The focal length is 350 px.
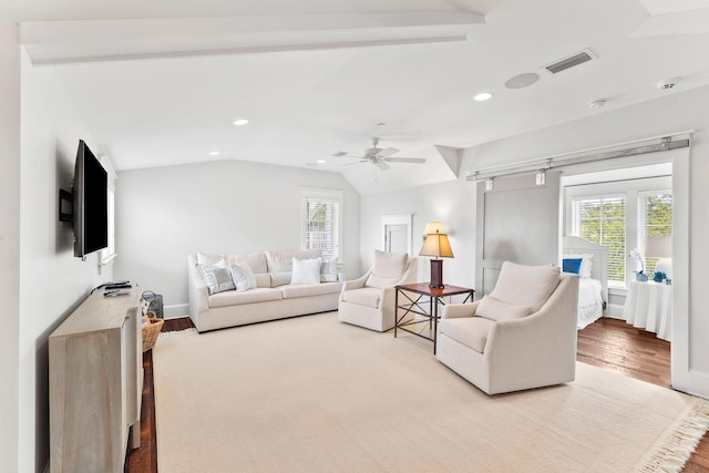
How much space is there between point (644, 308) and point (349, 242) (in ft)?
15.6

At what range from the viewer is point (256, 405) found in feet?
8.61

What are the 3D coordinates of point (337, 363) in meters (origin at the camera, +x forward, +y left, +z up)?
(3.44, 0.17, -1.27)

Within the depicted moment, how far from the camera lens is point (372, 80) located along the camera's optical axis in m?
2.73

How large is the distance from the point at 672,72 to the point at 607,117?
0.76 m

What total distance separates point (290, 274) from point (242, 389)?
2.90 meters

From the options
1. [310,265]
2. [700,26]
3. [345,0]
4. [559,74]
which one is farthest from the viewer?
[310,265]

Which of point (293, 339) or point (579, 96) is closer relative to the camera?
point (579, 96)

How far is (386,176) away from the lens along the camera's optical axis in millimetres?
6160

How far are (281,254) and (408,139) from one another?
2.86 m

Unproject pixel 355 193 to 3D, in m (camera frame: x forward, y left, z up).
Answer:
(7.24, -0.01, 0.90)

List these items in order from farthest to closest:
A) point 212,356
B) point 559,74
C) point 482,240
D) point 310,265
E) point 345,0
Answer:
1. point 310,265
2. point 482,240
3. point 212,356
4. point 559,74
5. point 345,0

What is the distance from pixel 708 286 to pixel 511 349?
1664 millimetres

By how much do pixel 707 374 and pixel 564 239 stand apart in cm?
378

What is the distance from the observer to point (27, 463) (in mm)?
1515

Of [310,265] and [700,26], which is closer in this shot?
[700,26]

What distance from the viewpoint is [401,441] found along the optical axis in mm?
2178

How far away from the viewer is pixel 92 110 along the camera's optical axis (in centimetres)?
254

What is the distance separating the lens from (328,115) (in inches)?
142

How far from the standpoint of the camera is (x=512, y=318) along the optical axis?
10.1ft

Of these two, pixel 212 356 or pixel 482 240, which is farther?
pixel 482 240

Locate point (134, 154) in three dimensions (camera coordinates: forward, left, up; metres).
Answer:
(4.14, 2.64, 0.98)

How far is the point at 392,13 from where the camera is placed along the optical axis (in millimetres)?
1873
